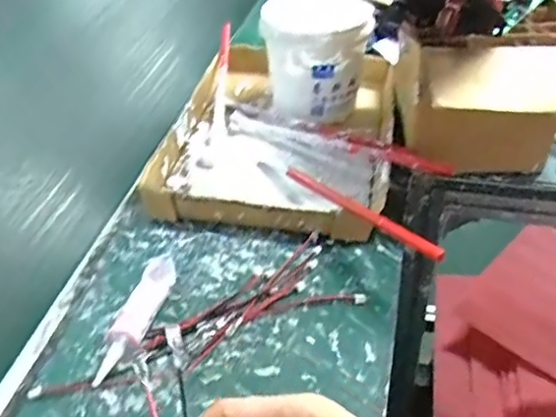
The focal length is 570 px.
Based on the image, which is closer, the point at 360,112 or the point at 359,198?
the point at 359,198

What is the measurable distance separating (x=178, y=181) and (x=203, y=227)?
75 mm

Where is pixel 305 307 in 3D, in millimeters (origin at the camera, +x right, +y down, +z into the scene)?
(23, 82, 476)

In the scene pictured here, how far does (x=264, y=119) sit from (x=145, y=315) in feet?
1.018

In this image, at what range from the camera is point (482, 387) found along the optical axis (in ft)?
3.068

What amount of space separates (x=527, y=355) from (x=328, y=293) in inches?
23.80

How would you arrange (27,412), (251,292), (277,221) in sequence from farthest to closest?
(277,221) → (251,292) → (27,412)

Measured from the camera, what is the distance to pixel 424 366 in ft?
3.912

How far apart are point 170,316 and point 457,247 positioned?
15.75 inches

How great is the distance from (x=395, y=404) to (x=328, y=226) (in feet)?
2.586

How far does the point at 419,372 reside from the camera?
3.916 feet

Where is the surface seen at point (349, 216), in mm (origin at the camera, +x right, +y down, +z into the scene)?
(64, 7, 510)

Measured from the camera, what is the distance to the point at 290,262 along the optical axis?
0.518 metres

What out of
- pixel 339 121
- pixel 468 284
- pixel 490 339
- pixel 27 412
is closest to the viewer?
pixel 27 412

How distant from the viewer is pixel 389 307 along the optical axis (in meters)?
0.473

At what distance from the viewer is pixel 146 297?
47.9cm

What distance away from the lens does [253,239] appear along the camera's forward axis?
53.9 centimetres

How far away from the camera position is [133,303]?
0.477 meters

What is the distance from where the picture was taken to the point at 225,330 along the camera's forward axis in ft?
1.500

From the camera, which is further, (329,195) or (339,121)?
(339,121)

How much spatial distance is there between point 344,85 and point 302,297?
0.931ft

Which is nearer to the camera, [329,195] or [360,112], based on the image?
[329,195]

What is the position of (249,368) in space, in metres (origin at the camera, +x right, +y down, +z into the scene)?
(-0.022, 0.122, 0.435)
